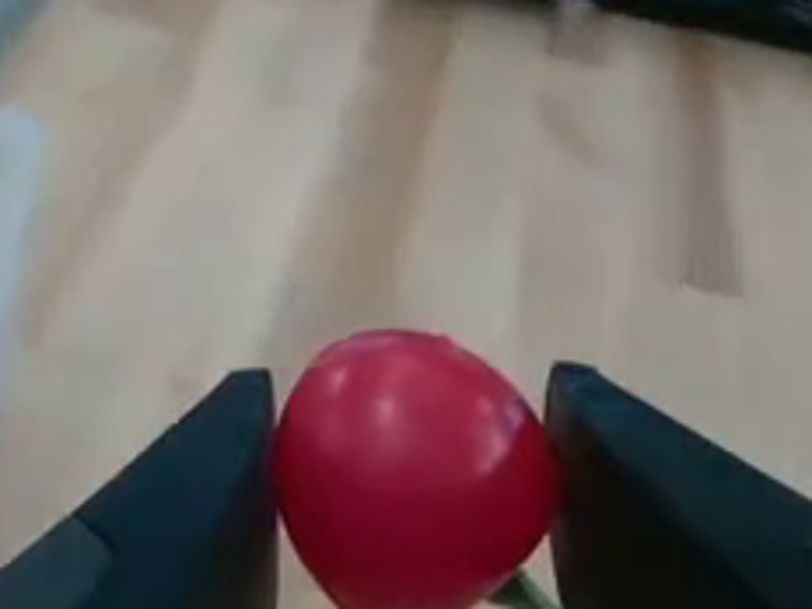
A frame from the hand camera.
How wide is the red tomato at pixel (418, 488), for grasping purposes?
Around 0.023 meters
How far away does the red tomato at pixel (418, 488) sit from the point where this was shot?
Around 0.089 meters
